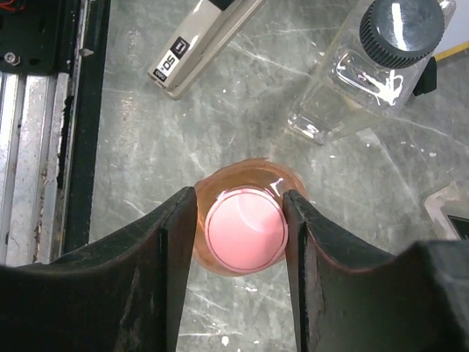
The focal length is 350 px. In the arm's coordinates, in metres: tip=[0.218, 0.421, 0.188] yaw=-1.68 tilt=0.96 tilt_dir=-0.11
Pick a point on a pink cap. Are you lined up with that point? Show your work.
Pink cap: pixel (247, 230)
Spot straight below the gripper: (245, 192)
Offset right in the image ≈ 0.000 m
Offset up in the image ≈ -0.013 m
Image right, in the arm's axes = (cos(yaw), sin(yaw)) = (cos(-1.68), sin(-1.68)) = (-0.109, -0.994)
Image up, in the arm's axes = (-sin(yaw), cos(yaw)) = (0.994, -0.109)
Move = offset right * image right + offset up * image up = 0.000 * (-0.109, -0.994) + (-0.013) * (0.994, -0.109) = (-0.013, 0.001) m
Goal = tip + move = (0.218, 0.421) + (-0.013, 0.001) = (0.205, 0.422) m
Length of the move = sqrt((-0.013)^2 + 0.001^2) = 0.013 m
Lined up (within 0.02 m)? 0.013 < 0.02, so yes
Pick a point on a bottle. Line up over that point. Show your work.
Bottle: pixel (377, 57)
Spot straight below the gripper: (245, 192)
Offset right in the image ≈ 0.061 m
Offset up in the image ≈ 0.063 m
Image right, in the arm's axes = (cos(yaw), sin(yaw)) = (cos(-1.68), sin(-1.68)) = (-0.109, -0.994)
Image up, in the arm's axes = (-sin(yaw), cos(yaw)) = (0.994, -0.109)
Move = offset right * image right + offset up * image up = 0.061 * (-0.109, -0.994) + 0.063 * (0.994, -0.109) = (0.056, -0.068) m
Goal = tip + move = (0.218, 0.421) + (0.056, -0.068) = (0.274, 0.353) m
Length of the move = sqrt(0.056^2 + (-0.068)^2) = 0.088 m
Lined up already (within 0.02 m)? 0.088 >= 0.02, so no
